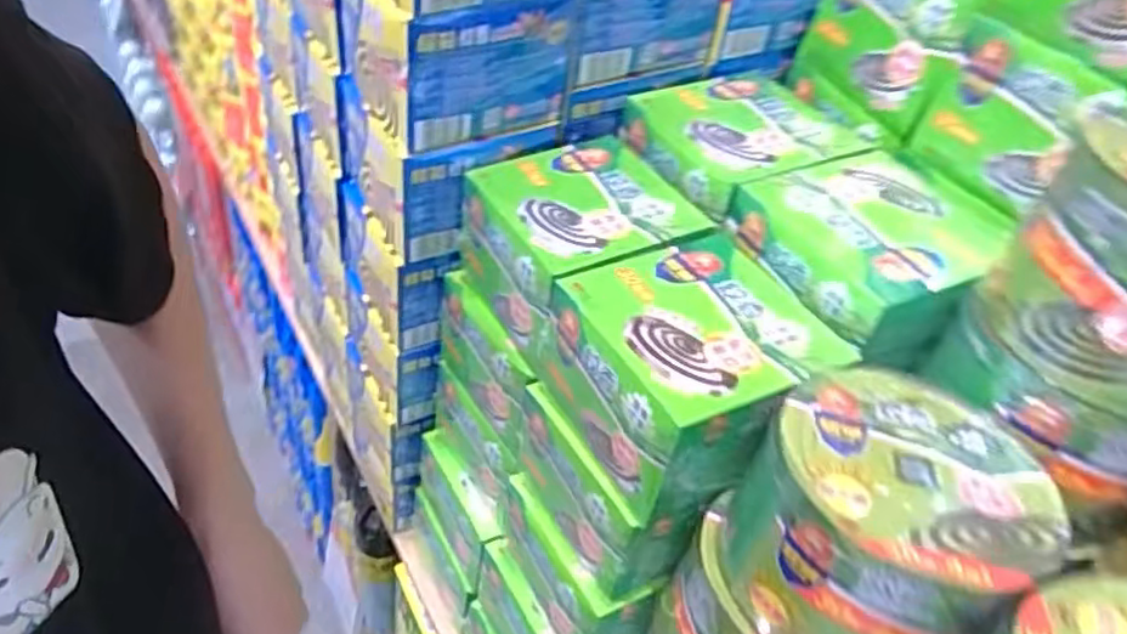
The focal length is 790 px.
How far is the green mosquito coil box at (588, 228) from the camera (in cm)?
60.9
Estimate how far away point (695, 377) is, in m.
0.470
